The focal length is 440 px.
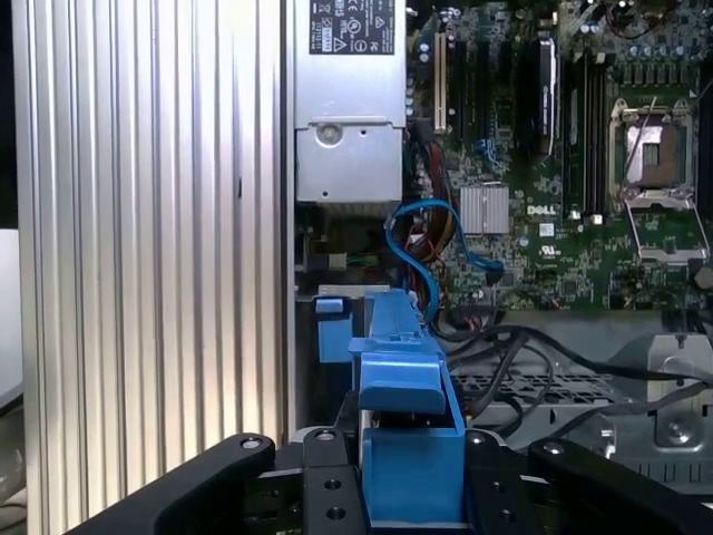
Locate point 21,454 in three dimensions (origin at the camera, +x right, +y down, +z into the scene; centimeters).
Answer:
(-33.5, 18.1, 43.8)

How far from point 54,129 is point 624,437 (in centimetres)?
56.9

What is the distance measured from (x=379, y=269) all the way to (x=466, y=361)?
0.448ft

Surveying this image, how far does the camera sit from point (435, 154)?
1.098ft

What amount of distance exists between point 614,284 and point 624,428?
0.454 feet

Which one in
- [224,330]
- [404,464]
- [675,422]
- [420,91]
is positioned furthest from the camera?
[224,330]

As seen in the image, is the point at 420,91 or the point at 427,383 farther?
the point at 420,91

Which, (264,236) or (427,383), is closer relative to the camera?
(427,383)

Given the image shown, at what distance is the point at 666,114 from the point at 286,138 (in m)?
0.362

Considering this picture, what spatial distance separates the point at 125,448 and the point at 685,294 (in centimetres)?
55.4

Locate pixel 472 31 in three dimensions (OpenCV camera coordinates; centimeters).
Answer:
(10.6, -21.8, 39.5)

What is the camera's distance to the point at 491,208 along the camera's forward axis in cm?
39.9

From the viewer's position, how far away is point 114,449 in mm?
424

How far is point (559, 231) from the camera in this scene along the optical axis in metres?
0.407

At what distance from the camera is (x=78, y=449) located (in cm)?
42.5

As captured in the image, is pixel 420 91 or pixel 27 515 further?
pixel 27 515

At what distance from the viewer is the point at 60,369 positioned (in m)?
0.425

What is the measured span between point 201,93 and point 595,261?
40.6 centimetres

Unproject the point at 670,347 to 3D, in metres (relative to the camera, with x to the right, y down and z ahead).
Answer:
(0.237, 0.056, 0.329)

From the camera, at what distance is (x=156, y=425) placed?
0.424 m

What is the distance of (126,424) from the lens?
42.3 centimetres

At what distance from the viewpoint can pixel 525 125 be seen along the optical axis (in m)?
0.365

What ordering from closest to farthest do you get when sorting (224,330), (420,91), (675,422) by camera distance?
(675,422)
(420,91)
(224,330)
